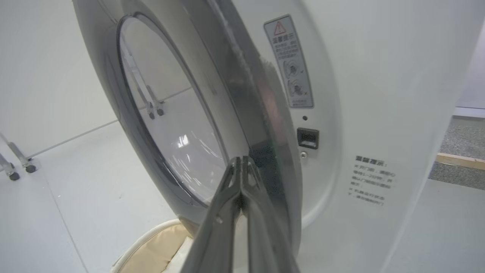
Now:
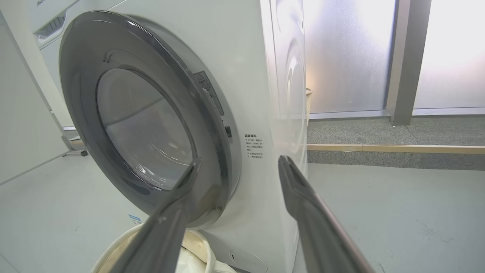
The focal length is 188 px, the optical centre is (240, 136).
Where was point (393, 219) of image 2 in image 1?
[433, 247]
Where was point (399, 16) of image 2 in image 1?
out of view
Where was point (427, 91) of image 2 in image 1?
out of view
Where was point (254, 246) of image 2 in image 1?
out of view
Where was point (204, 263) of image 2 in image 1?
out of view
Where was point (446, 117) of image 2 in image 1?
out of view
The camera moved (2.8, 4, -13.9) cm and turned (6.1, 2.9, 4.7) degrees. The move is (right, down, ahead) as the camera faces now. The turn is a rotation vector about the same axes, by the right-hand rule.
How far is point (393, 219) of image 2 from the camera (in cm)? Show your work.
Match in image 1: (433, 247)
Lens distortion: too large to triangulate
Depth: about 66.0 cm
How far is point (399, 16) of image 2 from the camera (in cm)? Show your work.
Match in image 1: out of view, so can't triangulate
Depth: about 82.3 cm
